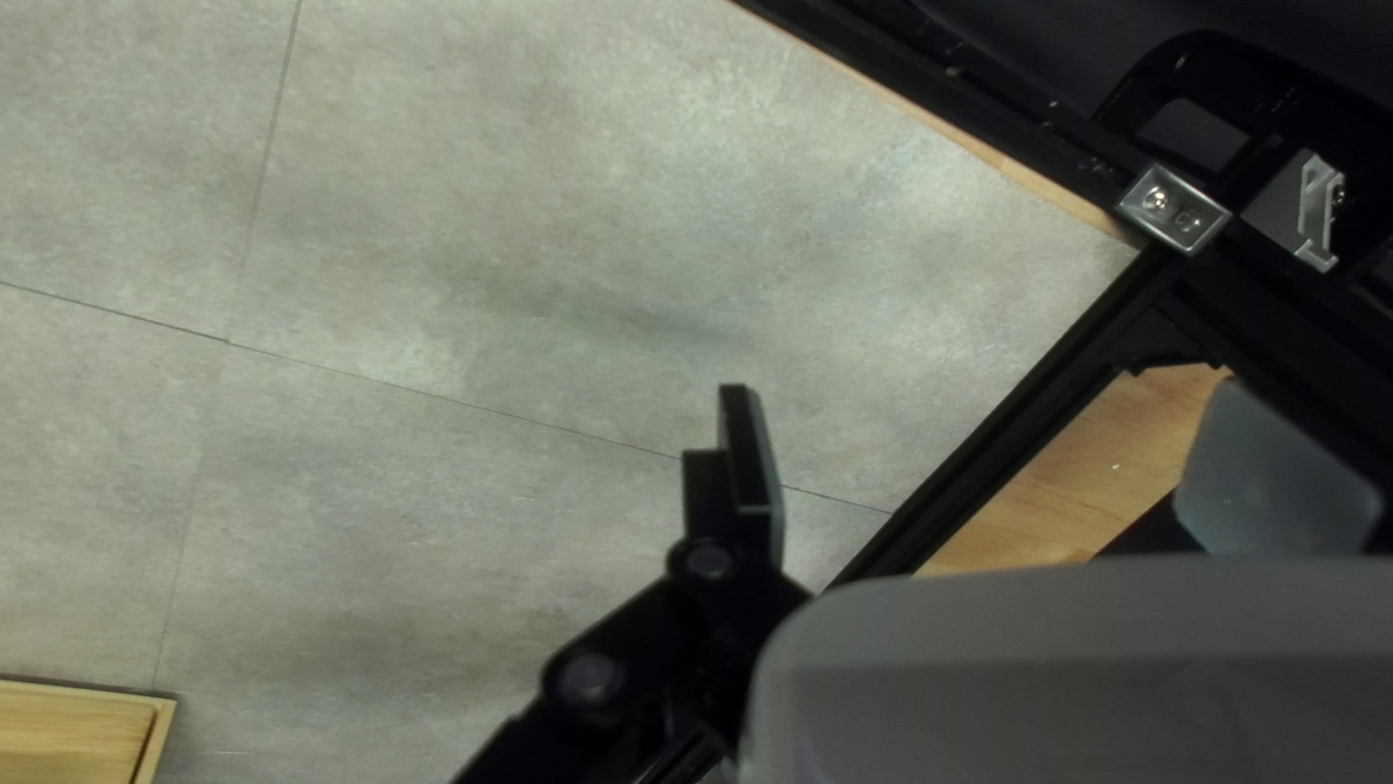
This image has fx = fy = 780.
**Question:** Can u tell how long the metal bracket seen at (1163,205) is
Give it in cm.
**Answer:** 3.4 cm

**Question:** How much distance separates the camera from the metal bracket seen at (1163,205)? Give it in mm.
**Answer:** 287 mm

